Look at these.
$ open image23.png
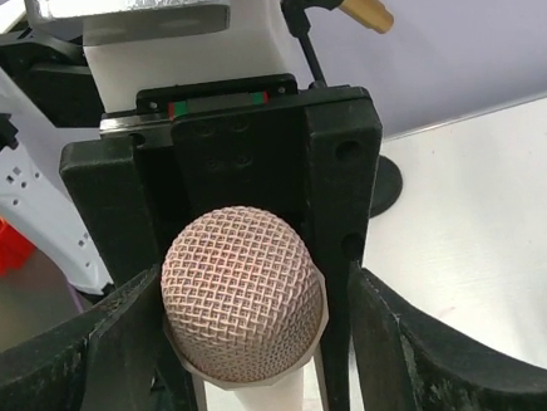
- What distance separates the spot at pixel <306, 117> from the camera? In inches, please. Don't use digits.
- six inches
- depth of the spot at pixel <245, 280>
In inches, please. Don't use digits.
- five inches
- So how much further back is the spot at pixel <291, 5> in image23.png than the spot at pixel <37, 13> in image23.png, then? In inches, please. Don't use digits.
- sixteen inches
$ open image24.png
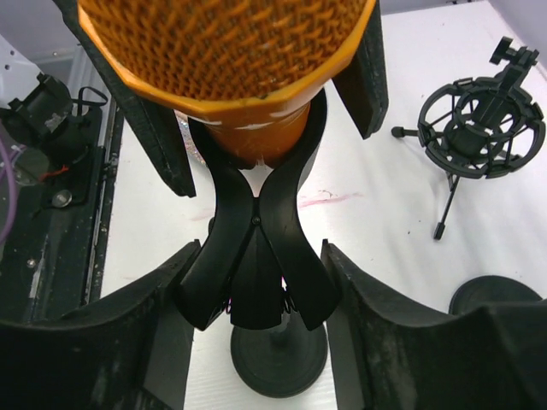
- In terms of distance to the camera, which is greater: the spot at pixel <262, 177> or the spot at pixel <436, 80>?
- the spot at pixel <436, 80>
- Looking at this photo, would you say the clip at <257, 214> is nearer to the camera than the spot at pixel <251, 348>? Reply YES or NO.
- YES
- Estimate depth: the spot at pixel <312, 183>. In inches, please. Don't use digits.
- nineteen inches
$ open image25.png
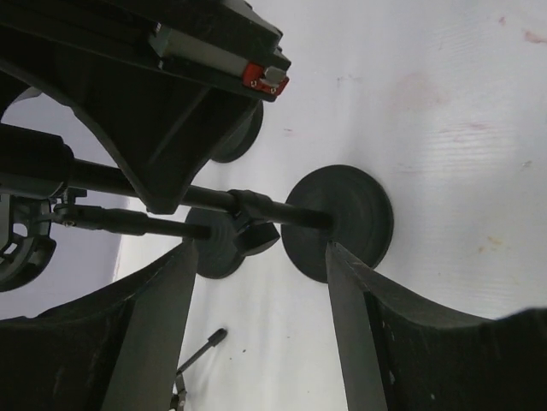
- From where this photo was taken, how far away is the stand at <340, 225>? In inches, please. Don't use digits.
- twelve inches
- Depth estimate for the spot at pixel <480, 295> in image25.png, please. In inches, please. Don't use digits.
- ten inches
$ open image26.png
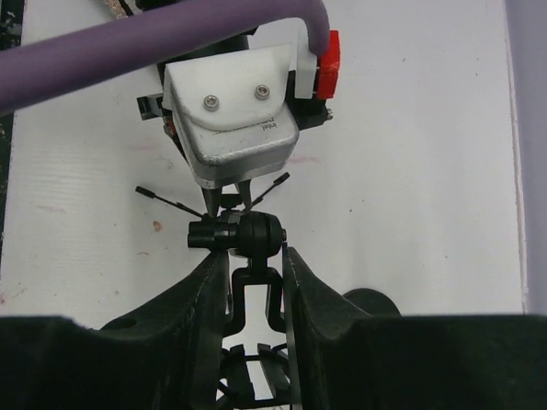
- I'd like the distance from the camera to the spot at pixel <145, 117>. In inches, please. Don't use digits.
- ten inches
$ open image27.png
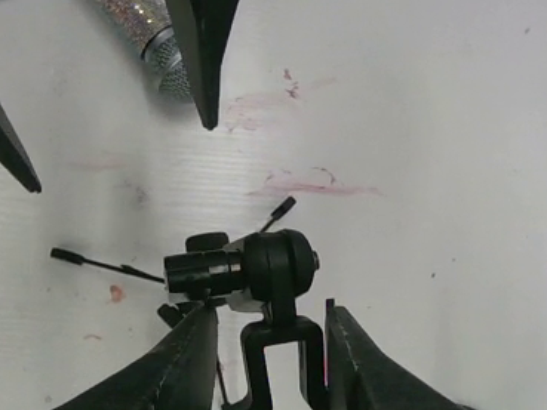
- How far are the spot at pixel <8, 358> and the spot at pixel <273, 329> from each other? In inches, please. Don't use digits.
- thirteen inches
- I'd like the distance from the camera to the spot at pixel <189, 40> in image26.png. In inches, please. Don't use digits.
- three inches
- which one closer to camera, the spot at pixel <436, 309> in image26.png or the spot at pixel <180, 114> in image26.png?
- the spot at pixel <180, 114> in image26.png
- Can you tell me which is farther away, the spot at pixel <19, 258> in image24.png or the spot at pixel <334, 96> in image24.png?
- the spot at pixel <334, 96> in image24.png
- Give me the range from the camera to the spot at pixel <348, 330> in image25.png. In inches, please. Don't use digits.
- four inches
